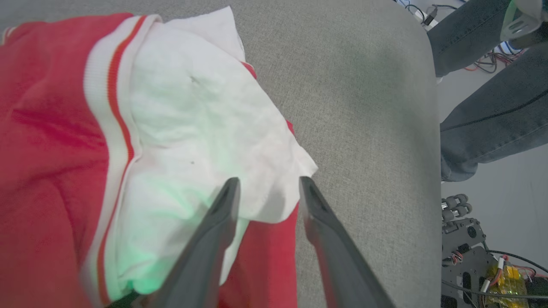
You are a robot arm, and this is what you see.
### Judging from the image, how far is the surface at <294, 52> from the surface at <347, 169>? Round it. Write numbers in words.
Fourteen centimetres

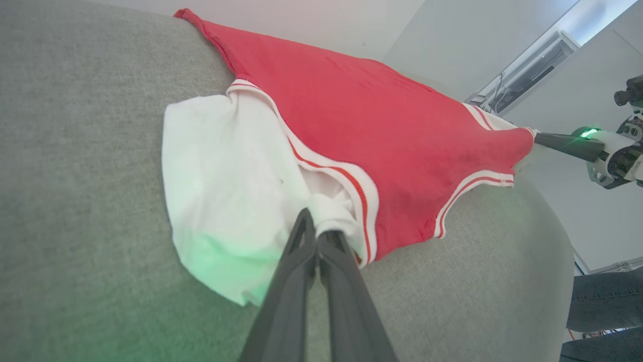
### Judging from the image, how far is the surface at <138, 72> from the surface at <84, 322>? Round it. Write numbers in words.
Seventeen centimetres

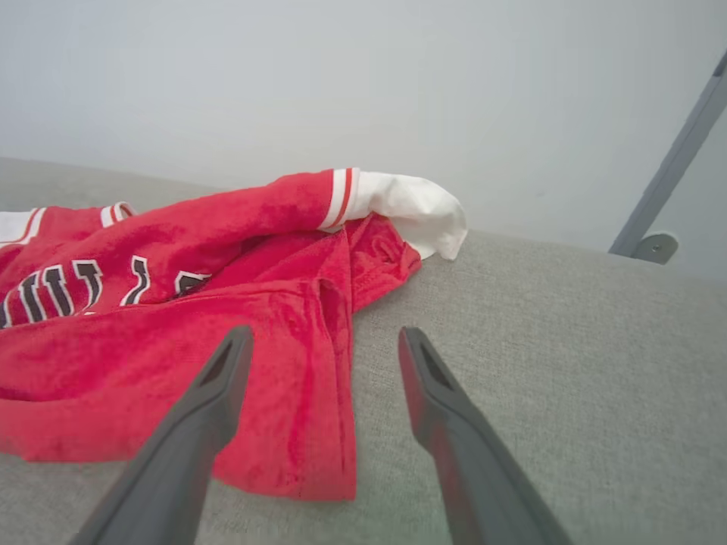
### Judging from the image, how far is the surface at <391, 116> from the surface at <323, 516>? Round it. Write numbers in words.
Thirty-six centimetres

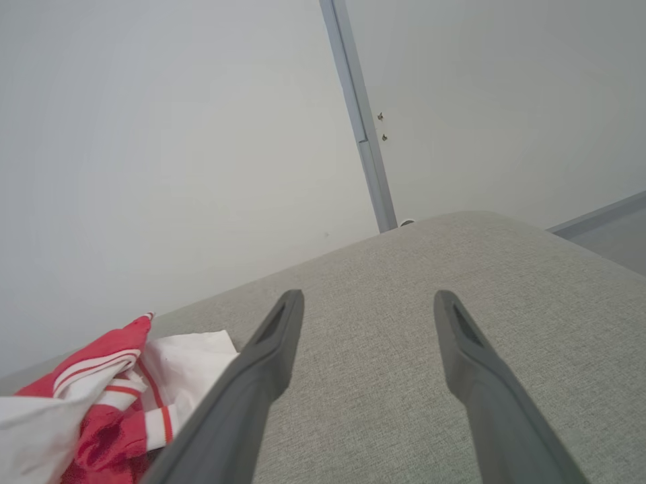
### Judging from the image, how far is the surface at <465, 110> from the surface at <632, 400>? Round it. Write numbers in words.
Fifty-four centimetres

